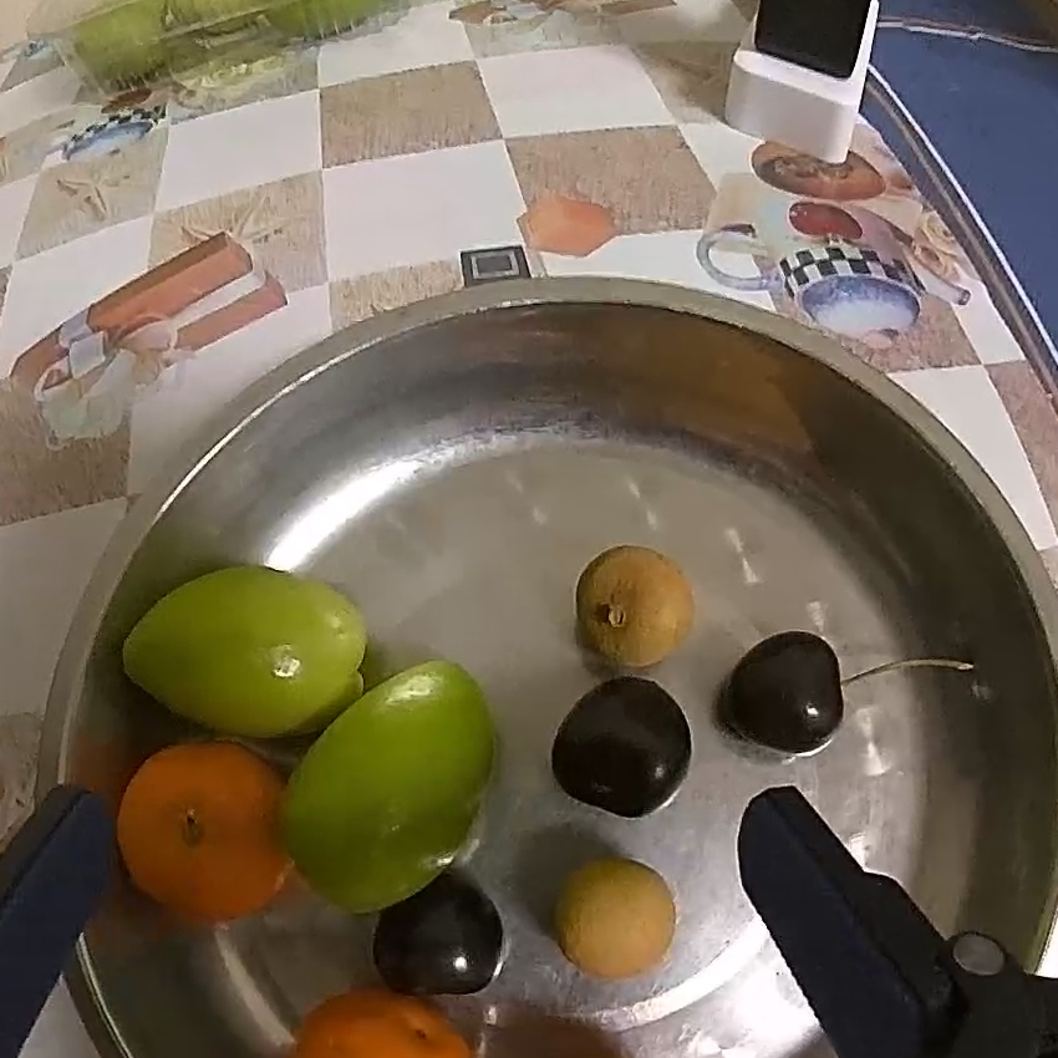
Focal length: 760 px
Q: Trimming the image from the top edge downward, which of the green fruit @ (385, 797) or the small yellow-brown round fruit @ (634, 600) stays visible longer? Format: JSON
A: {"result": "the green fruit"}
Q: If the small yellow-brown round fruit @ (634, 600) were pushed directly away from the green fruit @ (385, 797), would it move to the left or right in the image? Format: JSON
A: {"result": "right"}
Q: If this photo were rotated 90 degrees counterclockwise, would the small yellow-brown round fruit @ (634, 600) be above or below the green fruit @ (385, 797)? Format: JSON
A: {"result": "above"}
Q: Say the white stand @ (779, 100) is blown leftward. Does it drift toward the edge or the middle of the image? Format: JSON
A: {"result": "the middle"}
